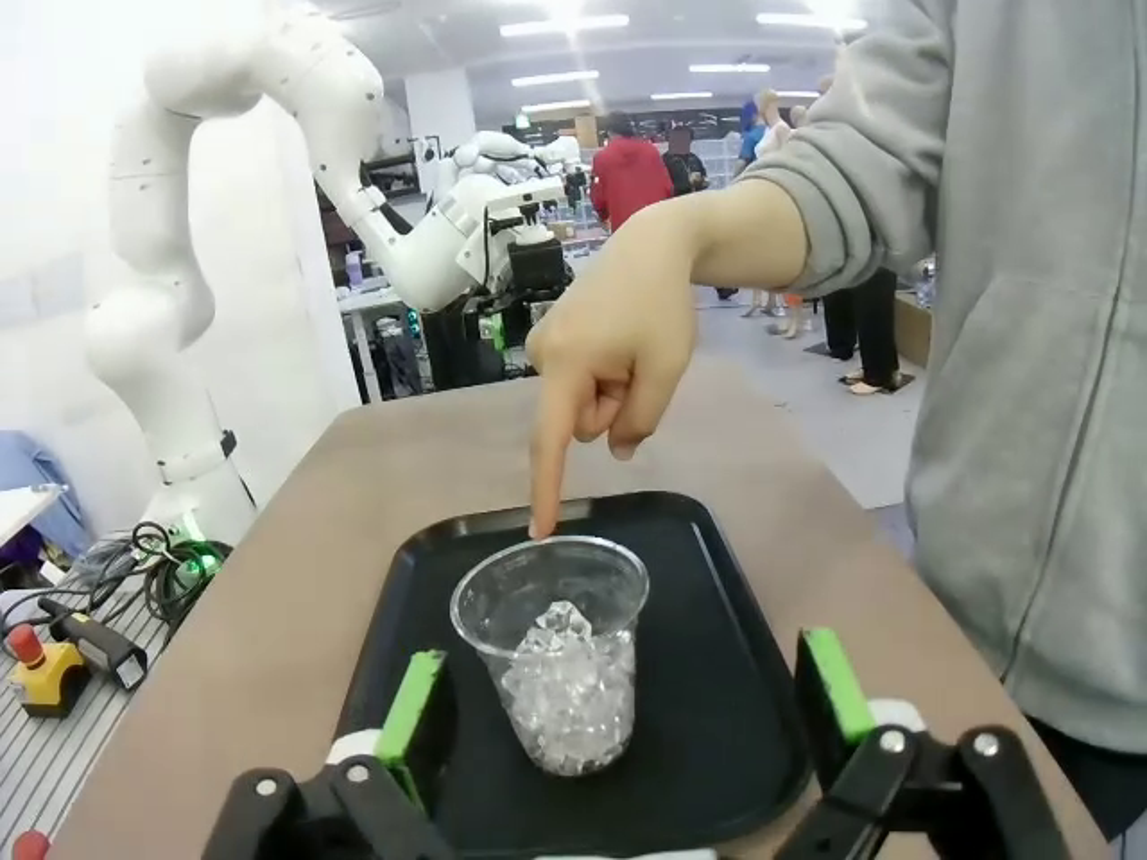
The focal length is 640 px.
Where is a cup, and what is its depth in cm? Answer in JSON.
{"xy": [547, 610], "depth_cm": 33.0}
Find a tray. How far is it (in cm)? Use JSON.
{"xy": [714, 762], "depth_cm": 30.4}
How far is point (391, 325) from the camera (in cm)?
327.4
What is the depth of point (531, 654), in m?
0.26
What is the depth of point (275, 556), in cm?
56.2
